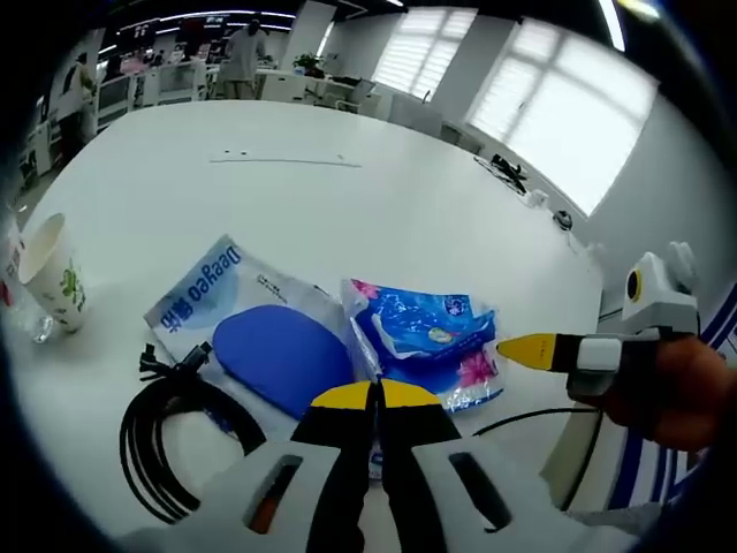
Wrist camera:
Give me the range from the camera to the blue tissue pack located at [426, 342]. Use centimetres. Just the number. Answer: 15.0
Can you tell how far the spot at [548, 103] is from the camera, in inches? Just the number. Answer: 58.2
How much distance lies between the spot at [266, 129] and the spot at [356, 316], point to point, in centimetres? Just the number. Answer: 53.9
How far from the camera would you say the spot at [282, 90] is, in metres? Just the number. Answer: 2.197
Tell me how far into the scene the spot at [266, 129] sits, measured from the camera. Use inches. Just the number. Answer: 18.0
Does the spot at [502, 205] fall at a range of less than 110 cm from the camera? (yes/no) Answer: yes
